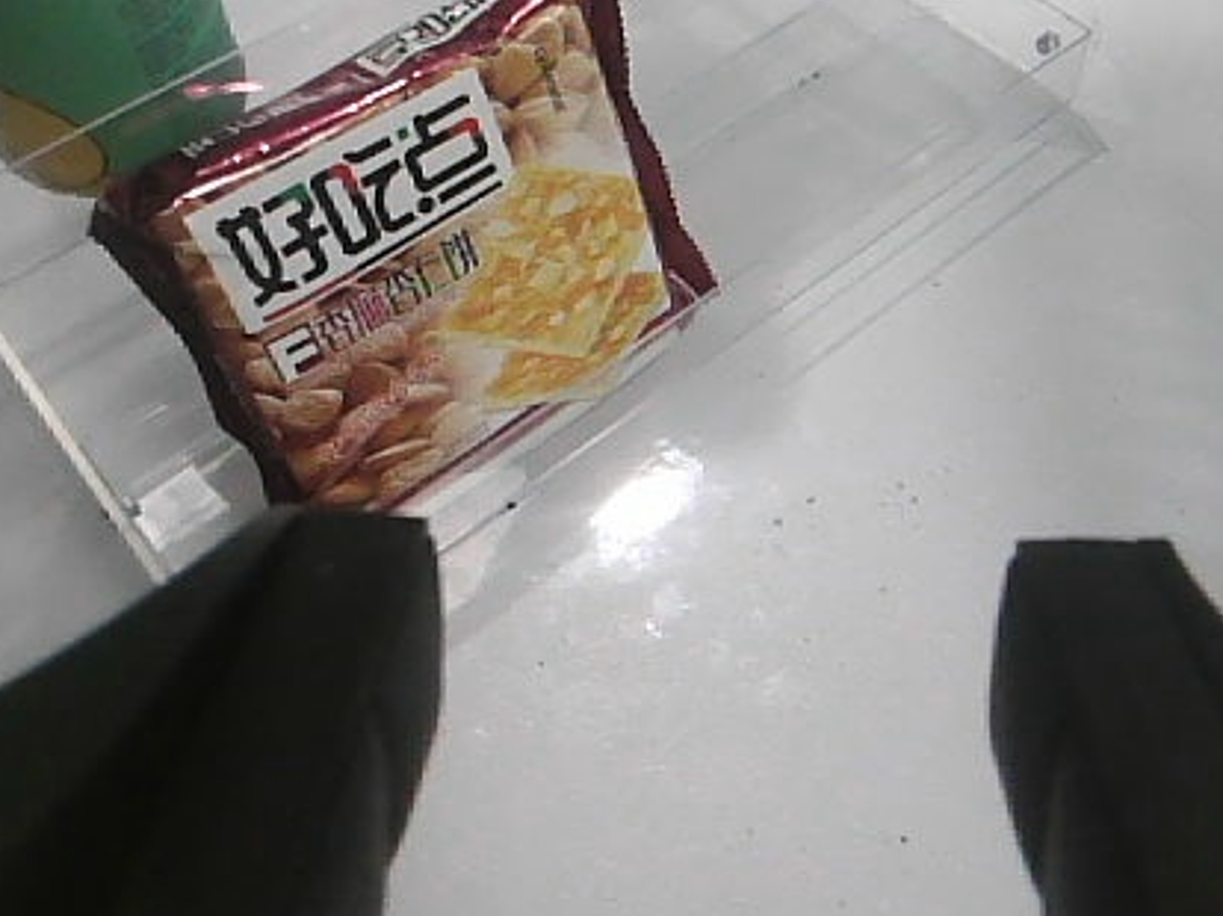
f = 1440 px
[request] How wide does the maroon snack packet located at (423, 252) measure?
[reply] About 13.7 centimeters
